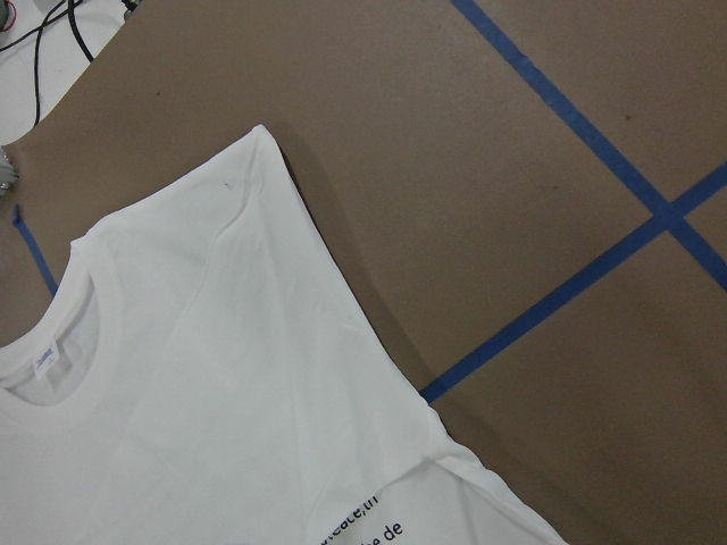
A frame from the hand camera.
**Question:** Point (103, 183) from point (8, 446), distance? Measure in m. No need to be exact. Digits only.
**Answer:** 0.25

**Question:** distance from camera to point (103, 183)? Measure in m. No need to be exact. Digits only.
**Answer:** 0.45

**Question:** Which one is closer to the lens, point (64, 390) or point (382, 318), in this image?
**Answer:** point (382, 318)

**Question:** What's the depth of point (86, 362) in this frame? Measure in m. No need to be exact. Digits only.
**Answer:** 0.44

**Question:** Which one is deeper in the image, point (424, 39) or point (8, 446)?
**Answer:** point (8, 446)

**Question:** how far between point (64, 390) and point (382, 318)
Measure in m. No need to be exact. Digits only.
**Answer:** 0.30

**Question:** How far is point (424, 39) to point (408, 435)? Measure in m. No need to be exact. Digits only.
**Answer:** 0.26

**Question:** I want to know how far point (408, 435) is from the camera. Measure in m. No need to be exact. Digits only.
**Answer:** 0.32

